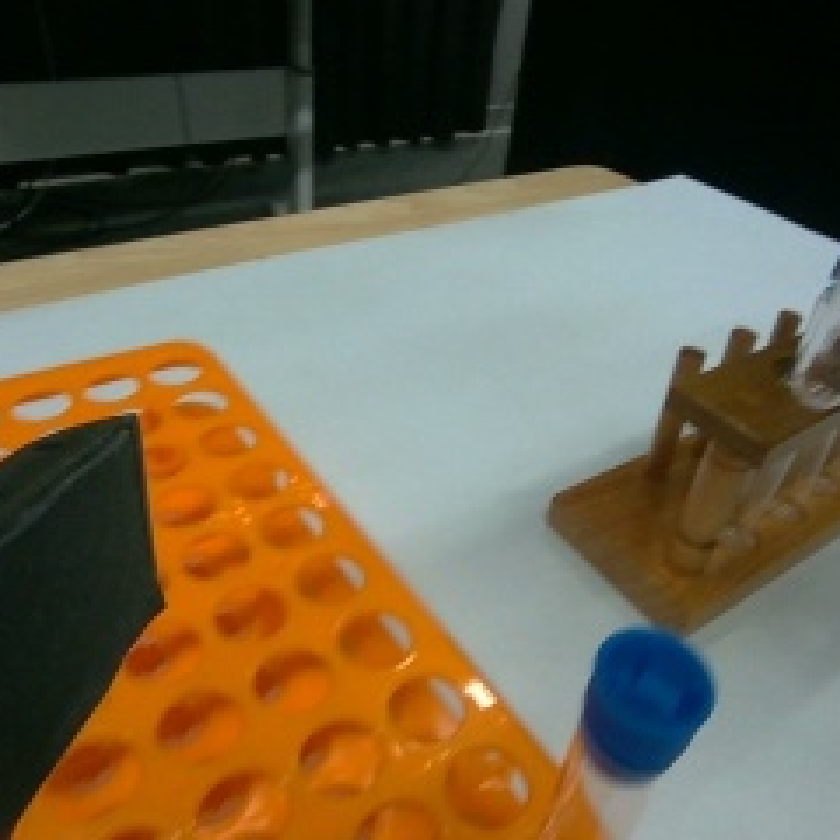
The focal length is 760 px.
Prompt: Is the breadth of the blue cap at 652,691 smaller than 3 cm? Return a boolean.
Response: true

Prompt: Camera-to-blue cap at 652,691 range?
Response: It's roughly 10.2 cm from the lens.

